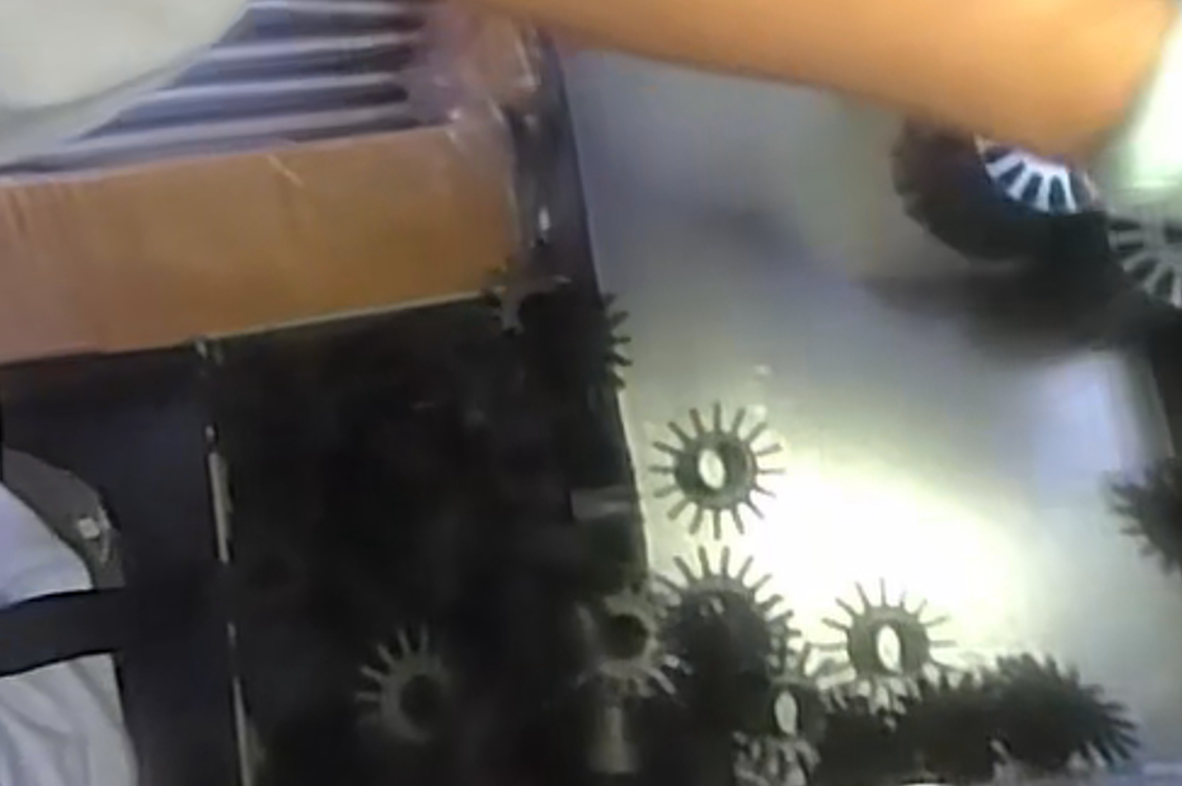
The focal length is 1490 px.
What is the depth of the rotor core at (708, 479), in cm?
56.4
